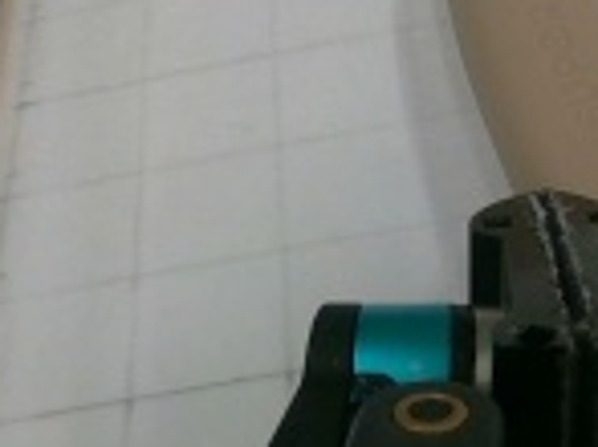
> depth from camera for pixel (482, 384)
[centimetres] Format: JSON
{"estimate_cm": 7.3}
> What's the depth of pixel (502, 10) in this frame? [centimetres] Format: JSON
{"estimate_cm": 12.0}
> Depth of pixel (490, 18) from the viewer? [centimetres] Format: JSON
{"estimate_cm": 12.1}
> Can you measure pixel (201, 314) to pixel (502, 10)? [centimetres] Format: JSON
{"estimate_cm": 6.2}
> Pixel (217, 79) or pixel (201, 314), which one's closer? Format: JSON
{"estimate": "pixel (201, 314)"}
> Tell me the distance between the camera and pixel (421, 241). [centimetres] Format: JSON
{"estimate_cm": 12.9}
